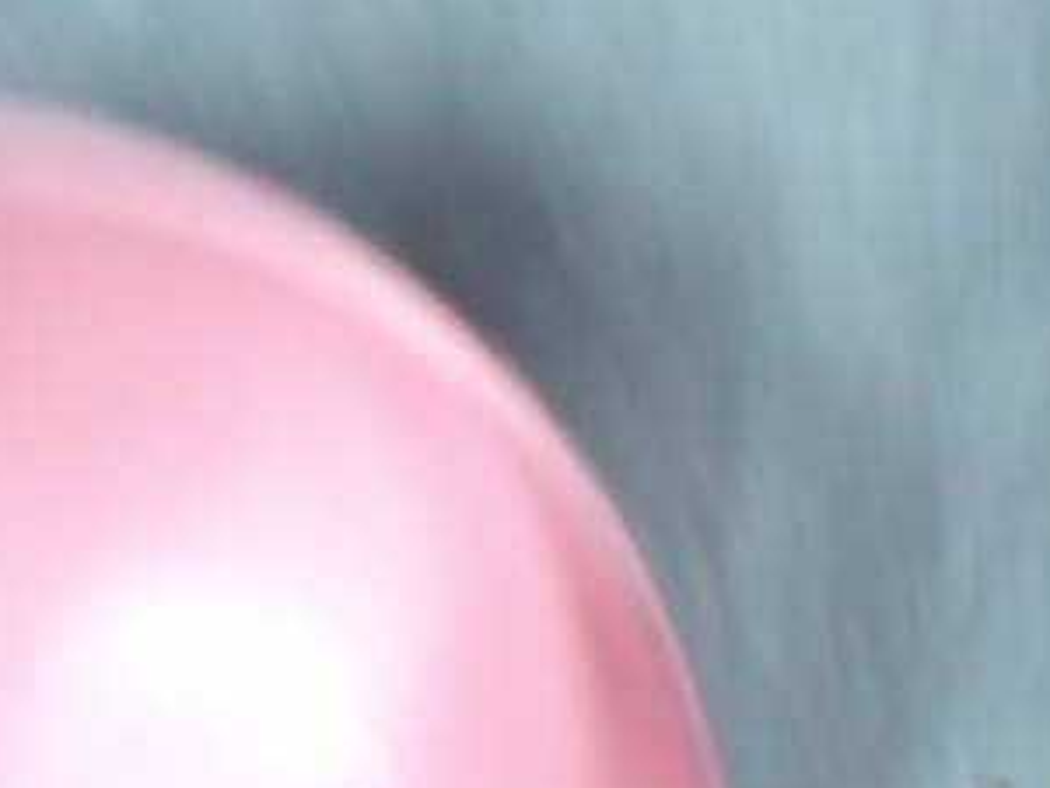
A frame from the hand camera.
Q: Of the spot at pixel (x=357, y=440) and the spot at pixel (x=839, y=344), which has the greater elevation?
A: The spot at pixel (x=357, y=440) is higher.
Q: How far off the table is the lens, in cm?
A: The camera is at 21.0 centimetres.
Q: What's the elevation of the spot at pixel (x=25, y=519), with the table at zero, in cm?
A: Its height is 2.5 centimetres.
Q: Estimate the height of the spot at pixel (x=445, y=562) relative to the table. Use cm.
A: It's 2.2 centimetres up.
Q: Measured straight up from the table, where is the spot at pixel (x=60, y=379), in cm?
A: It's 4.3 centimetres up.
